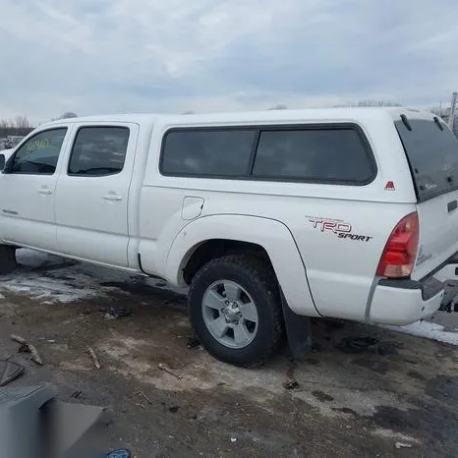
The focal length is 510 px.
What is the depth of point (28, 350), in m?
4.326
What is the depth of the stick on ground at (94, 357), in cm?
421.9
